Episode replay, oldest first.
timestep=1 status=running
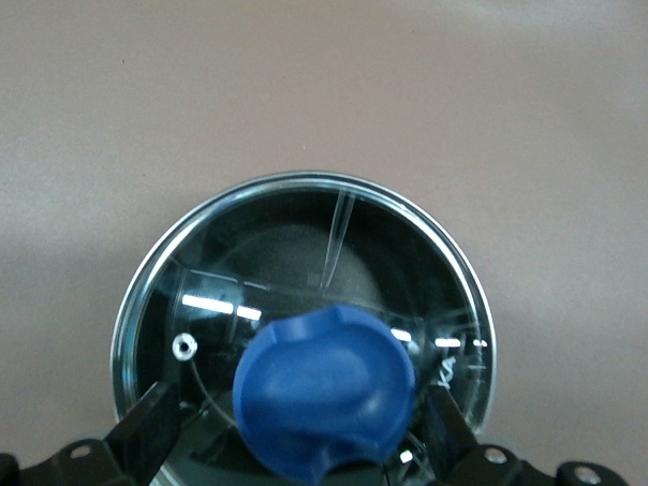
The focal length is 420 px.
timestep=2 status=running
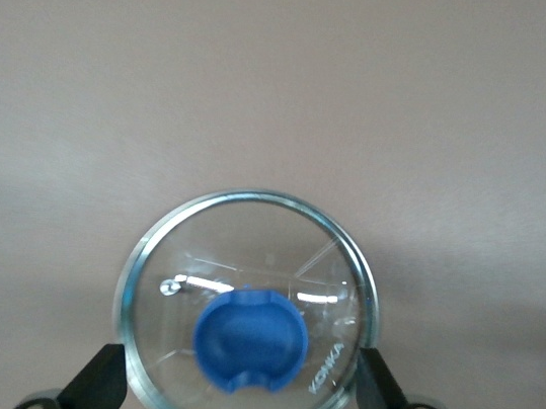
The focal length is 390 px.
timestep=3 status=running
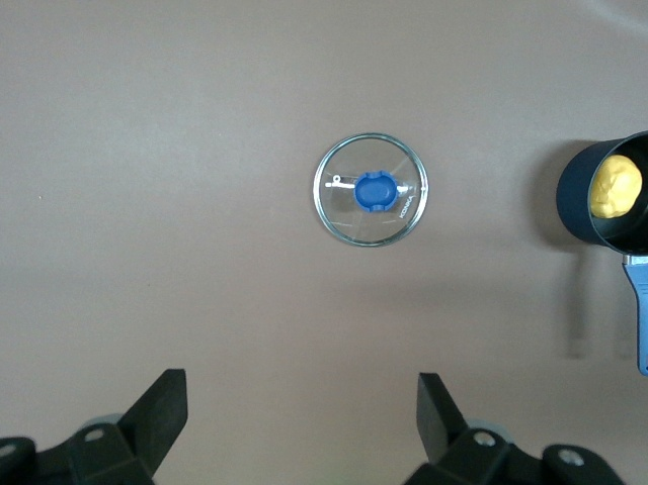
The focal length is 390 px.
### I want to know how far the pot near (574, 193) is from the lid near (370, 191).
29.7 cm.

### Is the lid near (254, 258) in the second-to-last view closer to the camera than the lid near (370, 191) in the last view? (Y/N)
Y.

